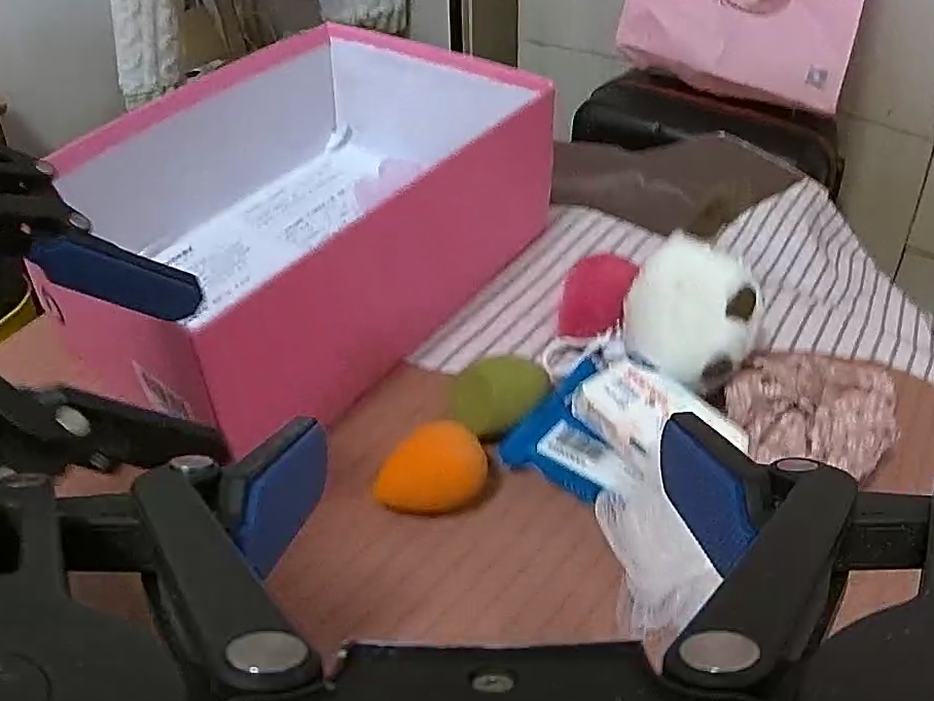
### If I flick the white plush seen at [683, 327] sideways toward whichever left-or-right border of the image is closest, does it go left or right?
right

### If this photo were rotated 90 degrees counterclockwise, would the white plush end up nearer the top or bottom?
top

